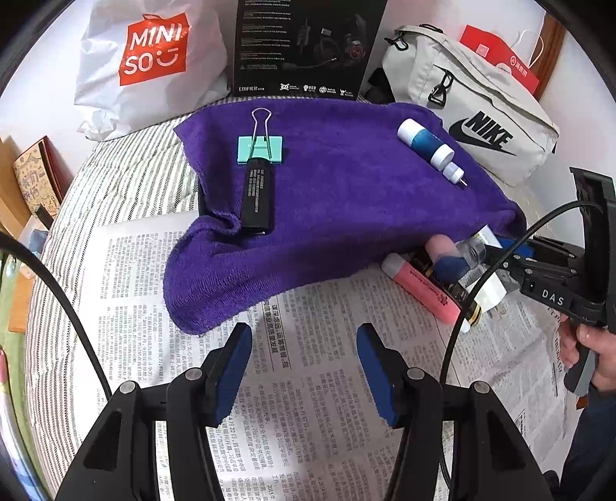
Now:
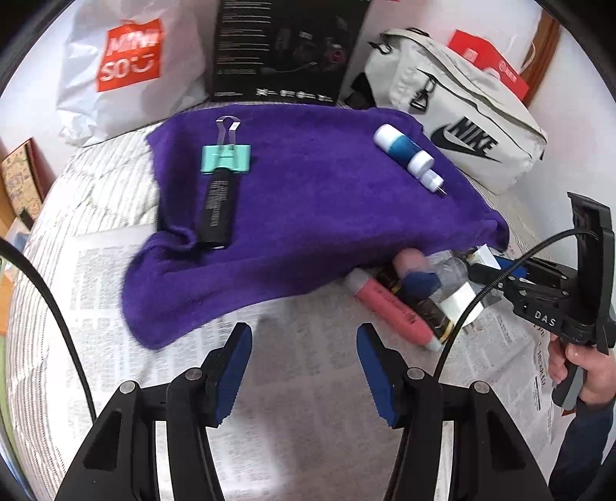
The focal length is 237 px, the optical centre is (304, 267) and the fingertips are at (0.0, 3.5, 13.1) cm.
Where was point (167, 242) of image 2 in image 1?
[212, 225]
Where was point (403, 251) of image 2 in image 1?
[434, 236]
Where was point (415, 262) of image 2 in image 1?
[445, 248]
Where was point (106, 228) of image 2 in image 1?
[138, 217]
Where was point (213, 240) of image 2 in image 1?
[256, 225]
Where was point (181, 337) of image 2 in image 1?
[226, 321]
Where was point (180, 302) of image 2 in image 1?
[224, 286]
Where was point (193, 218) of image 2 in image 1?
[232, 206]
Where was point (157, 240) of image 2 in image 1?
[202, 224]
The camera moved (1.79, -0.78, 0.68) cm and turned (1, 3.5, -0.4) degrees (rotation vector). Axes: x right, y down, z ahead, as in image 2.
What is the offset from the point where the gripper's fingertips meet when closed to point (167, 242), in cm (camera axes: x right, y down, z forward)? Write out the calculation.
Match in image 1: (212, 225)
Lens distortion: too large to triangulate
Estimated depth: about 11.7 cm
Right of the camera: about -7.7 cm
Down from the camera: about -1.4 cm
Offset = (right, down, depth) - fingertips = (-7.7, -1.4, 11.7) - (0.0, 3.5, 13.1) = (-7.7, -4.9, -1.4) cm
Between the fingers? no
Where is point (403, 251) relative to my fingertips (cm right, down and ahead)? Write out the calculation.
Match in image 1: (434, 236)
Lens distortion: too large to triangulate
Estimated depth: about 15.8 cm
Right of the camera: about 7.1 cm
Down from the camera: about -1.2 cm
Offset = (right, down, depth) - fingertips = (7.1, -1.2, 15.8) - (0.0, 3.5, 13.1) = (7.1, -4.7, 2.7) cm
Between the fingers? no
